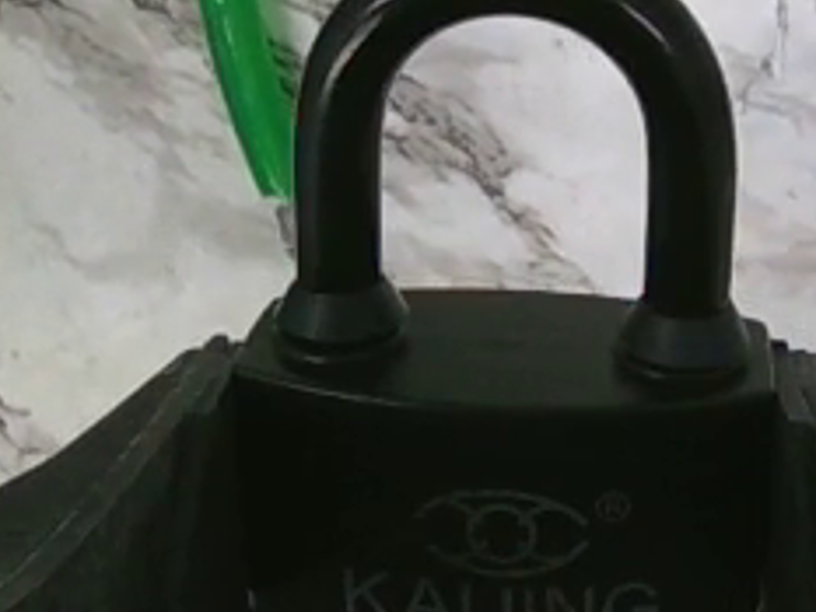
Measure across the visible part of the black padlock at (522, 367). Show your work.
True span ≈ 5.1 cm
Edges: (239, 367), (772, 367)
Apparent span = 772 - 239 = 533 px
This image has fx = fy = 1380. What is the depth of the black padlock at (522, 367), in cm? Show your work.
Distance = focal length * true span / apparent span = 1380 * 5.1 / 533 = 13.2 cm
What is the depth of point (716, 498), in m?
0.127
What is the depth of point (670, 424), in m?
0.124
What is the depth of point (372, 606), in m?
0.131
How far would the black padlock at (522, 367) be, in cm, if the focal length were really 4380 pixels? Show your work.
Distance = focal length * true span / apparent span = 4380 * 5.1 / 533 = 41.9 cm
